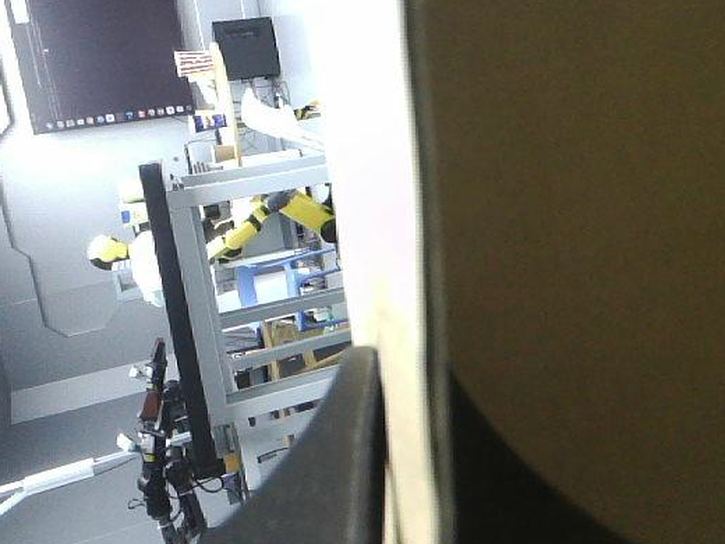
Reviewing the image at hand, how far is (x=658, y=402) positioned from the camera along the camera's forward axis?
105 millimetres

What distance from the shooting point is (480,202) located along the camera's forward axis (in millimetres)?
92

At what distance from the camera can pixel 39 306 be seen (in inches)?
169.19

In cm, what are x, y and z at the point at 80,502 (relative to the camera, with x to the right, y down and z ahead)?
(-142.3, 115.9, 368.8)

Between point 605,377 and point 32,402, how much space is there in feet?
15.79

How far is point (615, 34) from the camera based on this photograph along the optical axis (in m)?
0.09

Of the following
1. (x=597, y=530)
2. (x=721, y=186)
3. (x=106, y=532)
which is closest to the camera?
(x=597, y=530)

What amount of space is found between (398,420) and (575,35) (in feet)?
0.20

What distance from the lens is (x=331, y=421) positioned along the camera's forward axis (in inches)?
3.64

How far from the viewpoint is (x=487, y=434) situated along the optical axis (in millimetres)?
87

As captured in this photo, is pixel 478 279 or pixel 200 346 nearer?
pixel 478 279

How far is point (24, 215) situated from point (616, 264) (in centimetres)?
450.8

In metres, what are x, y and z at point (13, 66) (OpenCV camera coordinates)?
(-1.965, -1.165, 3.917)

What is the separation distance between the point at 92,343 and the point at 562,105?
469.9 centimetres

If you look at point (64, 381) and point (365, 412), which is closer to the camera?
point (365, 412)

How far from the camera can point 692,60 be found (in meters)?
0.09

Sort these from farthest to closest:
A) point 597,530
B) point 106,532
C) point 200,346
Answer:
point 106,532, point 200,346, point 597,530

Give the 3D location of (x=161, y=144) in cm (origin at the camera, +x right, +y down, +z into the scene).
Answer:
(-123.8, -78.9, 425.6)

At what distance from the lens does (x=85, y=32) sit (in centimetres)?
396.8

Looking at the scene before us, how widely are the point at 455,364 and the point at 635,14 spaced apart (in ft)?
0.17

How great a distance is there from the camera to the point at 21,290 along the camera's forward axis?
4.26 meters

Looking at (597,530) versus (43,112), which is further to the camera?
(43,112)
